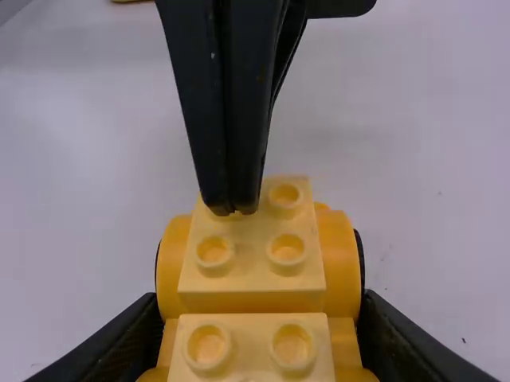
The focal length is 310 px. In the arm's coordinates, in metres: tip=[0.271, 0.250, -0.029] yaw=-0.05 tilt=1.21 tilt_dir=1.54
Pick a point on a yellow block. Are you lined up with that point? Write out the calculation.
Yellow block: pixel (256, 263)
Going straight down, the gripper lands at: (258, 309)
Error right in the image ≈ 0.002 m
Error up in the image ≈ -0.001 m
Image right, in the arm's axes = (cos(yaw), sin(yaw)) = (cos(-0.05), sin(-0.05)) = (0.999, -0.050)
Image up, in the arm's axes = (-sin(yaw), cos(yaw)) = (0.050, 0.999)
Move = error right × image right + error up × image up = 0.002 × (0.999, -0.050) + (-0.001) × (0.050, 0.999) = (0.002, -0.001) m
New position = tip + move = (0.271, 0.250) + (0.002, -0.001) = (0.273, 0.249) m
Distance to move = √(0.002² + (-0.001)²) = 0.002 m
Lined up (within 0.02 m)? 0.002 < 0.02, so yes
